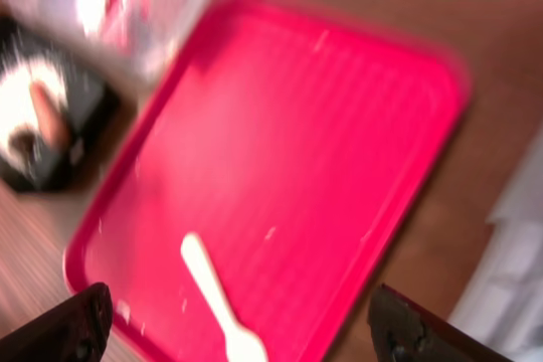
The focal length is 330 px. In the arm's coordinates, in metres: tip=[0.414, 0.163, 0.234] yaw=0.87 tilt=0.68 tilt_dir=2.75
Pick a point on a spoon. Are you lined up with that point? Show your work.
Spoon: at (244, 345)
Spot straight below the gripper: (298, 264)
Gap right in the picture: about -0.056 m
Gap up in the picture: about -0.078 m
Picture right, in the arm's axes = (cos(yaw), sin(yaw)) = (cos(0.87), sin(0.87)) = (0.645, 0.764)
Picture up, in the arm's axes = (-sin(yaw), cos(yaw)) = (-0.764, 0.645)
Move = gap right * picture right + gap up * picture up = -0.056 * (0.645, 0.764) + (-0.078) * (-0.764, 0.645) = (0.023, -0.093) m
New position = tip + move = (0.414, 0.163) + (0.023, -0.093) = (0.437, 0.070) m
Distance to move = sqrt(0.023^2 + (-0.093)^2) = 0.096 m
Lined up (within 0.02 m)? 0.096 >= 0.02, so no
